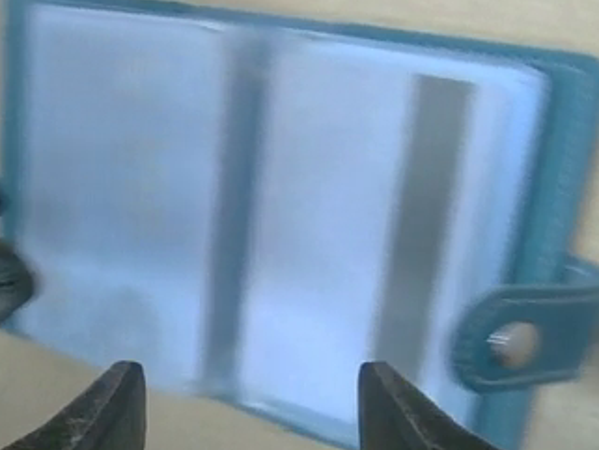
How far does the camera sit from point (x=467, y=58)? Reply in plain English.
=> The distance between the lens and point (x=467, y=58) is 17.9 centimetres.
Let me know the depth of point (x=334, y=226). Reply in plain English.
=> The depth of point (x=334, y=226) is 19.4 centimetres.
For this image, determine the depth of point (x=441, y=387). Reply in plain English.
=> Relative to the camera, point (x=441, y=387) sits at a depth of 19.1 centimetres.
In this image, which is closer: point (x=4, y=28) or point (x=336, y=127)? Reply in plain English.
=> Looking at point (x=4, y=28) and point (x=336, y=127), the camera sits closer to point (x=336, y=127).
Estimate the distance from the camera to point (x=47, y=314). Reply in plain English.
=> The depth at point (x=47, y=314) is 24.6 centimetres.
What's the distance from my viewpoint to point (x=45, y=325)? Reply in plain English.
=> In camera coordinates, point (x=45, y=325) has a depth of 24.8 centimetres.
